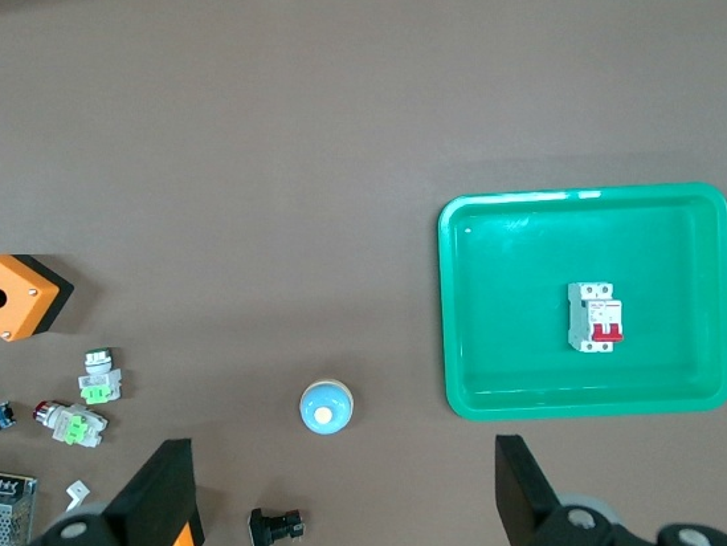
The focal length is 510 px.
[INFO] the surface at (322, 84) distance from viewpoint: 61.7 cm
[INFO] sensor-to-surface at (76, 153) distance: 64.0 cm
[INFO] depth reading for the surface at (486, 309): 62.0 cm
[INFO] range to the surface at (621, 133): 59.9 cm
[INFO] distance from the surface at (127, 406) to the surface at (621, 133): 69.5 cm
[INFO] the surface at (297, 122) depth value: 62.2 cm
